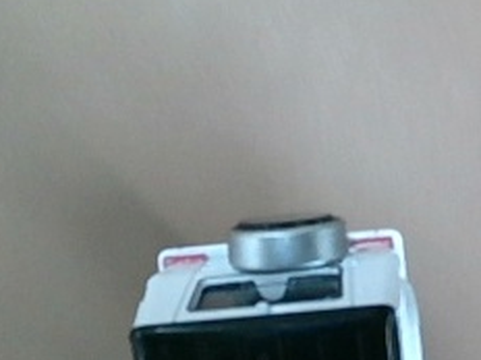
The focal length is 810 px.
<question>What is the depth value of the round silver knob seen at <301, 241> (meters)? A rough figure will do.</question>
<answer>0.14 m.</answer>
